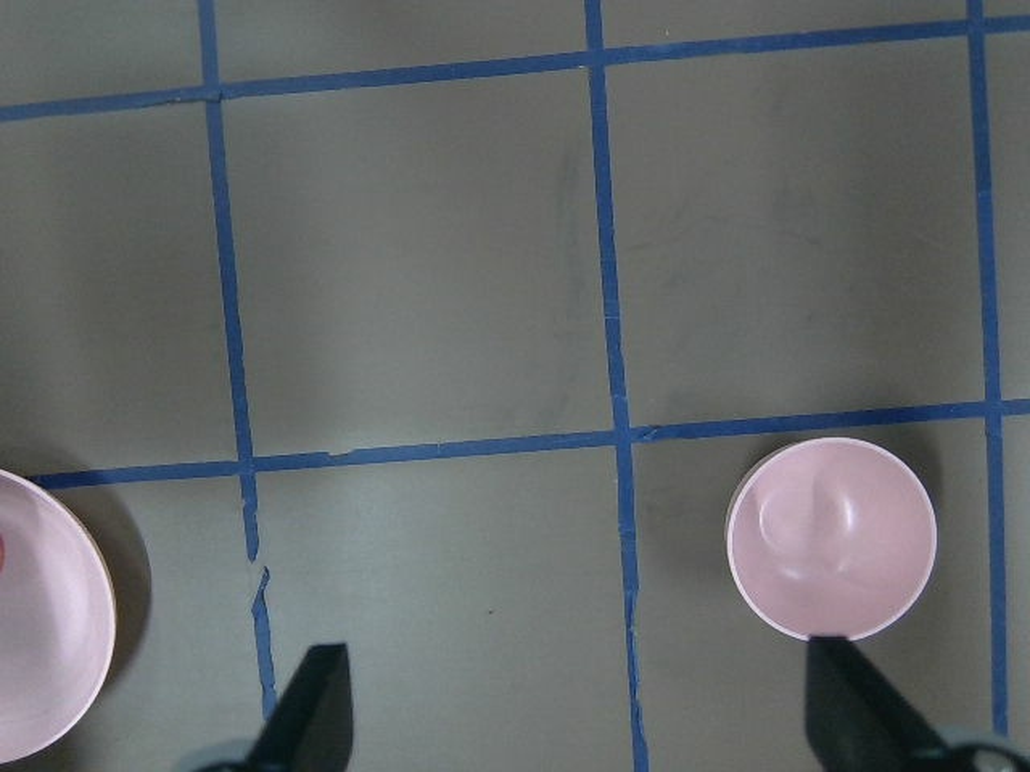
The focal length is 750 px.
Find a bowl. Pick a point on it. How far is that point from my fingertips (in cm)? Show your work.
Where the fingertips would meet: at (574, 657), depth ~ 16.0 cm
Bowl: at (831, 526), depth ~ 47.8 cm
Ahead = object depth - fingertip depth = 47.8 - 16.0 = 31.8 cm
Right of the fingertips ~ 18.9 cm
Down from the fingertips ~ 3.1 cm
Distance = sqrt(ahead**2 + right**2 + down**2) = sqrt(31.8**2 + 18.9**2 + 3.1**2) = 37.1 cm
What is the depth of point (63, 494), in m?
0.48
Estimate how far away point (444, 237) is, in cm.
47.2
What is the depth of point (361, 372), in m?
0.48
